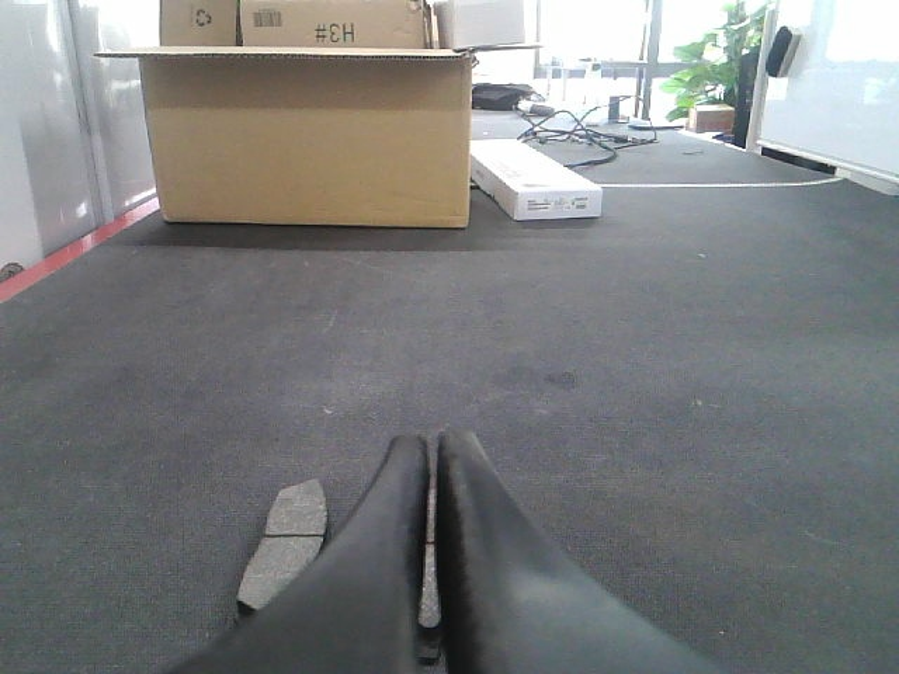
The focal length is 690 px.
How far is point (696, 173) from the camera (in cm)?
146.1
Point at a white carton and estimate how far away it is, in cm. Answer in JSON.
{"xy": [528, 183], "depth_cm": 110.2}
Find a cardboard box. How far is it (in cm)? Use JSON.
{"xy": [276, 136], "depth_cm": 97.0}
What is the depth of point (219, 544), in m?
0.375
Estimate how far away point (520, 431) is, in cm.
48.1
